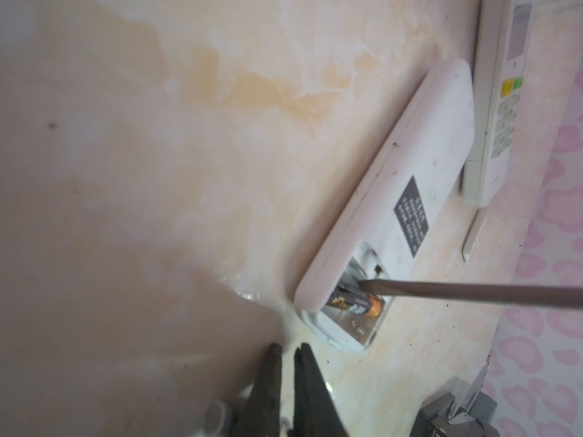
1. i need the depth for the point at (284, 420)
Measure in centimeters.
Roughly 11.1 centimeters from the viewpoint.
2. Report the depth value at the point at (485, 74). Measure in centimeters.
Depth: 15.1 centimeters.
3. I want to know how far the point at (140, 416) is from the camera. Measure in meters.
About 0.067 meters.
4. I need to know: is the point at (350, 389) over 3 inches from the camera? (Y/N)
Y
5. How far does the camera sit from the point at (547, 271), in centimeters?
Looks like 53.3 centimeters.
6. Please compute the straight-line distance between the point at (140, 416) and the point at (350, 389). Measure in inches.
Around 4.7 inches.
